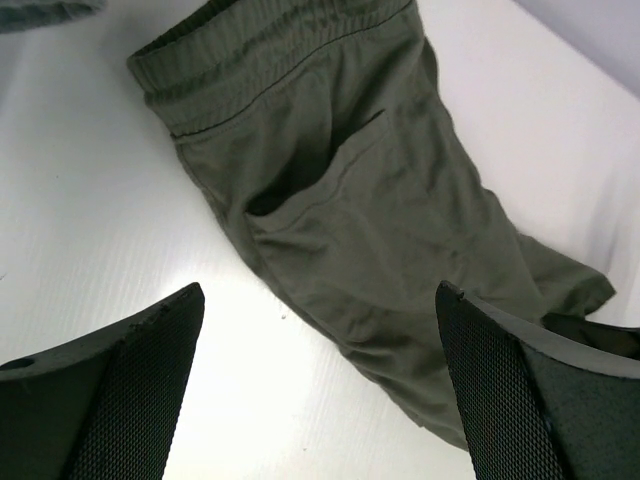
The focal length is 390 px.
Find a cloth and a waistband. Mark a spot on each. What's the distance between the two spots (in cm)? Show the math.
Cloth: pixel (305, 115), depth ≈ 25.2 cm
Waistband: pixel (205, 69), depth ≈ 20.6 cm
Difference in the image plane ≈ 5.2 cm
Depth difference = 25.2 - 20.6 = 4.6 cm
Total distance = sqrt(difference in the image plane^2 + depth difference^2) = sqrt(5.2^2 + 4.6^2) = 6.9 cm
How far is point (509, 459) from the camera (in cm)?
9.1
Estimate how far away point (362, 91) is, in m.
0.272
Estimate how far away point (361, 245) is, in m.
0.290
